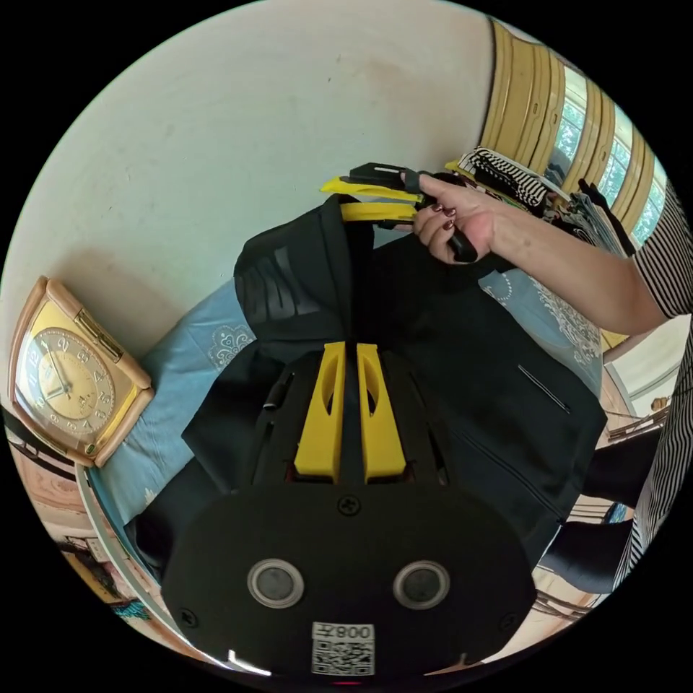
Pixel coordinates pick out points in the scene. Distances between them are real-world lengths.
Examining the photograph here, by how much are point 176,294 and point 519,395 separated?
2.675ft

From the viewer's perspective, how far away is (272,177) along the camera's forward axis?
363 mm

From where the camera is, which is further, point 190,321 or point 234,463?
point 190,321

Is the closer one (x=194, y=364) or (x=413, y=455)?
(x=413, y=455)

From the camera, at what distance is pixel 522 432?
31.4cm

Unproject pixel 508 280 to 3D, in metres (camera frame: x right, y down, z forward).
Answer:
(0.484, -0.220, 0.492)

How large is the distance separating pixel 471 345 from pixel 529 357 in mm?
164

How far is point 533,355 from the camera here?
0.363 metres

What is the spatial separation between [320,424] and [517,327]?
0.524m

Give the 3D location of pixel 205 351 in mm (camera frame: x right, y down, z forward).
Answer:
(-318, -1, 382)

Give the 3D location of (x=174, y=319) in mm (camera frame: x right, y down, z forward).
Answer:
(-455, -85, 406)

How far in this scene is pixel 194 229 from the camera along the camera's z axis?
32.1 cm

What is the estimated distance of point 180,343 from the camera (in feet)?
1.283

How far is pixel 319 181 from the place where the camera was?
45.8cm

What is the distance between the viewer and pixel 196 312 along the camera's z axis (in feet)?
1.404

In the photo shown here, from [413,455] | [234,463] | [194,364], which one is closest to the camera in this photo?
[413,455]

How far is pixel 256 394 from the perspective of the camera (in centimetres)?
30.7

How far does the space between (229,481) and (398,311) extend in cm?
43.4

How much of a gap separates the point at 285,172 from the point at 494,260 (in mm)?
609

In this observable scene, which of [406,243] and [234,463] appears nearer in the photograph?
[234,463]

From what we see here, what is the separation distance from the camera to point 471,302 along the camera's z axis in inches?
16.56

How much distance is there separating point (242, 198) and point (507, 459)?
80.5cm

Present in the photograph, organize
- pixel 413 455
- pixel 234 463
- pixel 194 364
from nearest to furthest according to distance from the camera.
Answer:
1. pixel 413 455
2. pixel 234 463
3. pixel 194 364
